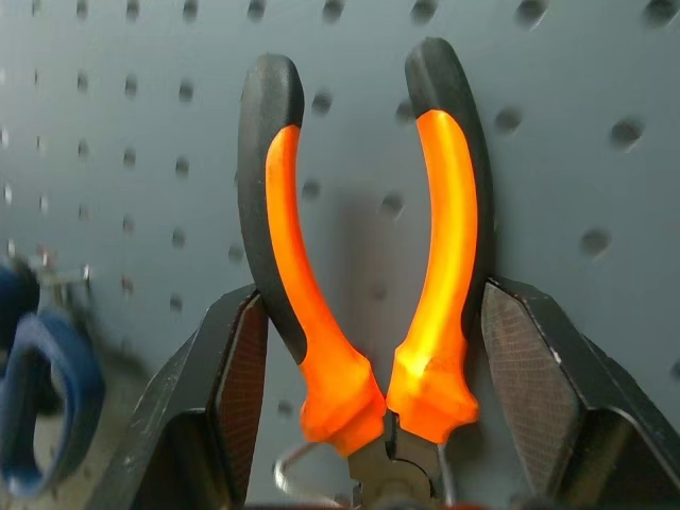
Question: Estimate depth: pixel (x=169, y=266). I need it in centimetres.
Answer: It's 15 centimeters away.

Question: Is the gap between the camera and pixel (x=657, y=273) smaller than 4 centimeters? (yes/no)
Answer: no

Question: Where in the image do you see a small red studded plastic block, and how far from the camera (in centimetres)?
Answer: This photo doesn't show any small red studded plastic block.

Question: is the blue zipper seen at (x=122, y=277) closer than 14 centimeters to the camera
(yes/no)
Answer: There isn't a blue zipper in this view.

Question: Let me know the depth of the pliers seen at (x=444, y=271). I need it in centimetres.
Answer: It's 9 centimeters away.

